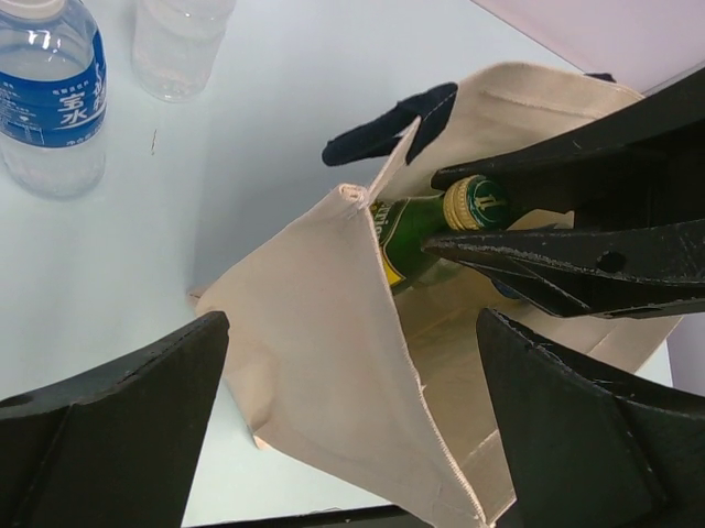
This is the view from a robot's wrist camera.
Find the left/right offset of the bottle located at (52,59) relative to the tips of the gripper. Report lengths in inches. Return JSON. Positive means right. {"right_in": -5.5}
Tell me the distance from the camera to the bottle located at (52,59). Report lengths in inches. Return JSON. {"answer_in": 7.9}
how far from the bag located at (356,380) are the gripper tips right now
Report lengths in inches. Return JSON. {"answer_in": 2.9}
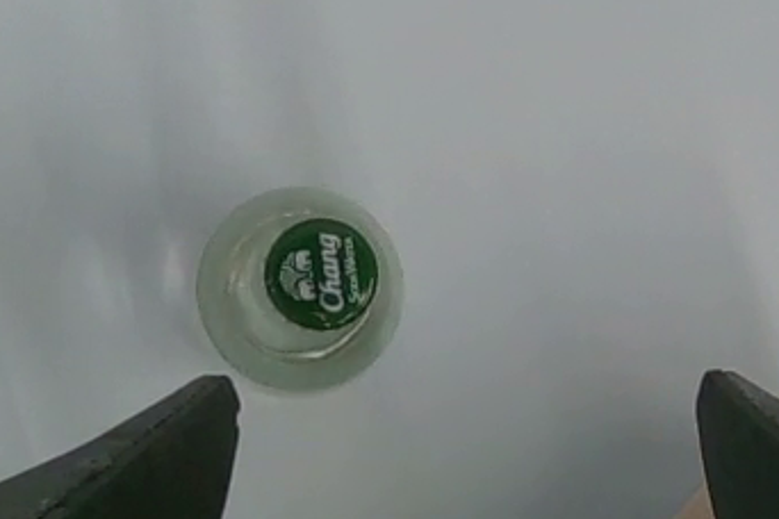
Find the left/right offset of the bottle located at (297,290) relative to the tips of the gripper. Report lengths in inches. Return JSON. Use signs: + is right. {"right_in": -1.6}
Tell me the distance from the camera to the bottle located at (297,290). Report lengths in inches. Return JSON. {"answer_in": 8.2}
